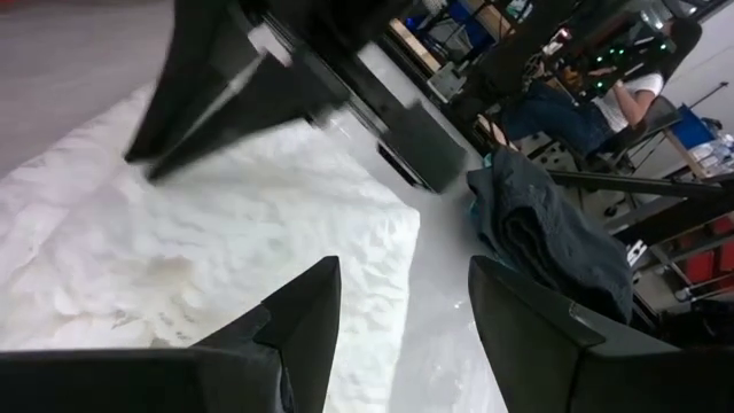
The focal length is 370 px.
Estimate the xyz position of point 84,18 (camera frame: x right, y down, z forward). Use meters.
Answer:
(-0.229, -0.153, 0.294)

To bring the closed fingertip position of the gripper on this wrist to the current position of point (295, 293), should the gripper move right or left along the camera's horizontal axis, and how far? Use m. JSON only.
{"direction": "left", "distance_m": 0.026}

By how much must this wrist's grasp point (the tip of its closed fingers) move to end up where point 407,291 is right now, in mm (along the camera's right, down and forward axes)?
(27, 61, 258)

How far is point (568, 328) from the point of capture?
0.063m

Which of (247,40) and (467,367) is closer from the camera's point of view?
(247,40)

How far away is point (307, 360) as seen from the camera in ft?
0.238

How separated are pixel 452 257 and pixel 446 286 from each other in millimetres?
49

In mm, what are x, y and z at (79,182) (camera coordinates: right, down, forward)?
(-180, -17, 228)

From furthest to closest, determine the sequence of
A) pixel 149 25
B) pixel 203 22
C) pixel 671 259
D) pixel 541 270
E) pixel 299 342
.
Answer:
pixel 671 259, pixel 541 270, pixel 149 25, pixel 203 22, pixel 299 342

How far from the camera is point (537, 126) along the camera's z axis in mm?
2354

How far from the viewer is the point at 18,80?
239mm

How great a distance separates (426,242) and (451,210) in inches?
3.82

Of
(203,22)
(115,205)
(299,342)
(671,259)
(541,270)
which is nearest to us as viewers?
(299,342)

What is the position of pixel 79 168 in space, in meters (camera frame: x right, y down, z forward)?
(-0.184, -0.027, 0.232)

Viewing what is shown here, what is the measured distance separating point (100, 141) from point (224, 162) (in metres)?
0.083

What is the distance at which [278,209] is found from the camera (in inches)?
12.35

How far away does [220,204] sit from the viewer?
0.280 m

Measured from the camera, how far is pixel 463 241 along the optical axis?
0.491 m

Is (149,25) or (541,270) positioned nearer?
(149,25)

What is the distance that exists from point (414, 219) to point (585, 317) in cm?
36.0

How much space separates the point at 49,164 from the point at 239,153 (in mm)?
127

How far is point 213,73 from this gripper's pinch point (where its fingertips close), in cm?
10.8

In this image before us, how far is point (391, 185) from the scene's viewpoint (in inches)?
17.30

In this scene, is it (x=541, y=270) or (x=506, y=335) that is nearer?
(x=506, y=335)

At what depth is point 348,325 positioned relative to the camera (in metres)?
0.299

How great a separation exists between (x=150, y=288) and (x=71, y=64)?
0.183 metres

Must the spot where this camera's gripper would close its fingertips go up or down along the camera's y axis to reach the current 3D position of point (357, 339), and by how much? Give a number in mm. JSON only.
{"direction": "down", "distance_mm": 84}
